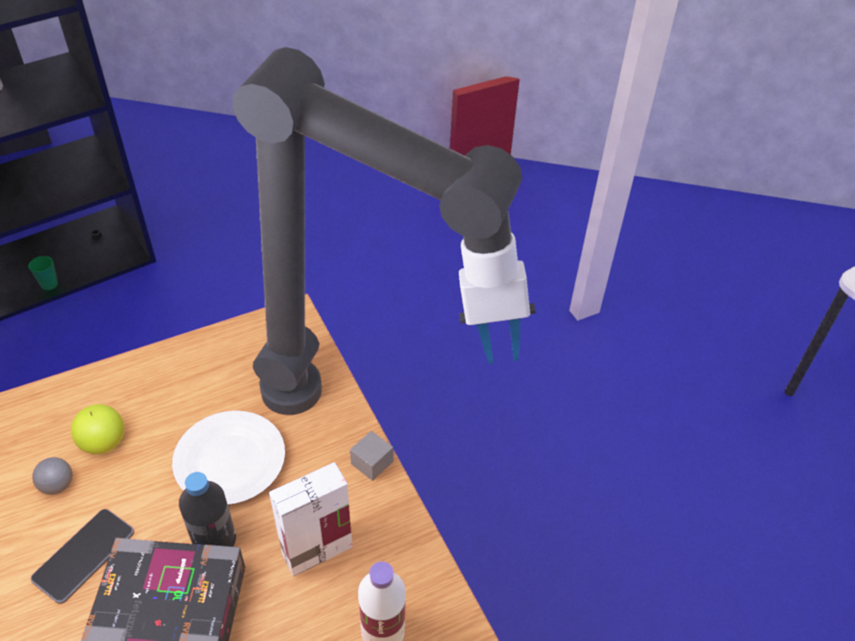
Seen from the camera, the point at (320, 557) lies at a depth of 4 feet.
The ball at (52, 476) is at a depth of 4 feet.
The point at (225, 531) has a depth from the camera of 4 feet.
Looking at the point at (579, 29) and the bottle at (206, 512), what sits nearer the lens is the bottle at (206, 512).
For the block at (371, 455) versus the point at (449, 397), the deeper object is the point at (449, 397).
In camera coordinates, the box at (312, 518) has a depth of 4 feet.
